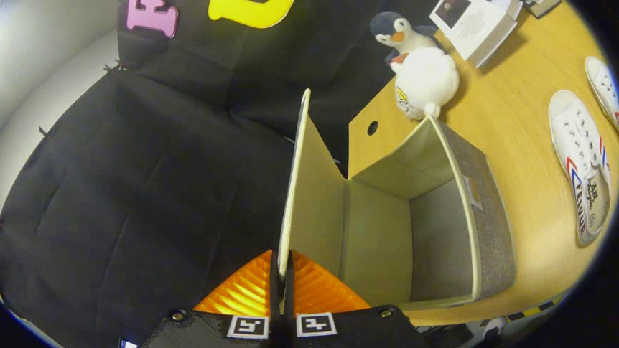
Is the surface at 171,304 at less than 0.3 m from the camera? Nope.
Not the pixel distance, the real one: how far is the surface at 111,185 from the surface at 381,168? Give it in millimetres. 913 mm.
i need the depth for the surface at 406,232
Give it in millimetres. 398 mm.
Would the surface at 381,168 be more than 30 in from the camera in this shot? Nope.
